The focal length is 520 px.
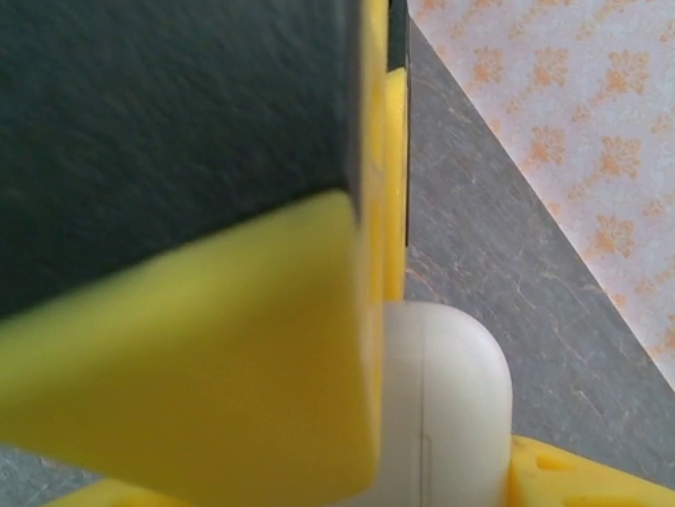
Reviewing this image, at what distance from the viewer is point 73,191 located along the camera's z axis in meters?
0.047

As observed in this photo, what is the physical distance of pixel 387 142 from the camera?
0.092m

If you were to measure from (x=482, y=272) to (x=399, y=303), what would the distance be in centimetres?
46.1

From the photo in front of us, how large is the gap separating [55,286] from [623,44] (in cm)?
66.6

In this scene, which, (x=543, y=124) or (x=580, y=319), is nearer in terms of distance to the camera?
(x=580, y=319)

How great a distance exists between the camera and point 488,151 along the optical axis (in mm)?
652

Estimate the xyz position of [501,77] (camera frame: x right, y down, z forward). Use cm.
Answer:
(22.2, -23.6, 68.7)

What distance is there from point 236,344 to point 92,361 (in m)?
0.013

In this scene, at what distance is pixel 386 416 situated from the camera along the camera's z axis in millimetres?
72

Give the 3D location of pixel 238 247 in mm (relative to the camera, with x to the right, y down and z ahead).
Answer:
(-9, 0, 46)

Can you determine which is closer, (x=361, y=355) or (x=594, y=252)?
(x=361, y=355)

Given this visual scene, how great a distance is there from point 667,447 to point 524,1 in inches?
21.60

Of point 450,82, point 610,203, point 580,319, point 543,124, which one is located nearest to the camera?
point 580,319

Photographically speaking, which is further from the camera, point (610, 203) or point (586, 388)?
point (610, 203)

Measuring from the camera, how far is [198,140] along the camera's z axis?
0.151ft

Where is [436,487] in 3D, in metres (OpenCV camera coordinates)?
(0.014, 0.033, 0.071)

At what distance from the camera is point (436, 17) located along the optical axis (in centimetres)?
74.9

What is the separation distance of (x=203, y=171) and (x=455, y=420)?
0.048 metres

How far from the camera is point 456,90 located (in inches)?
27.52

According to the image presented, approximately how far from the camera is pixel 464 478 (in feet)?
0.235

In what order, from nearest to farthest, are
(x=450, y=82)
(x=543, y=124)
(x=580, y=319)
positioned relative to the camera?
1. (x=580, y=319)
2. (x=543, y=124)
3. (x=450, y=82)

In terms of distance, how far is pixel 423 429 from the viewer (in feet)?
0.234

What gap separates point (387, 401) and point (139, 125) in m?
0.047
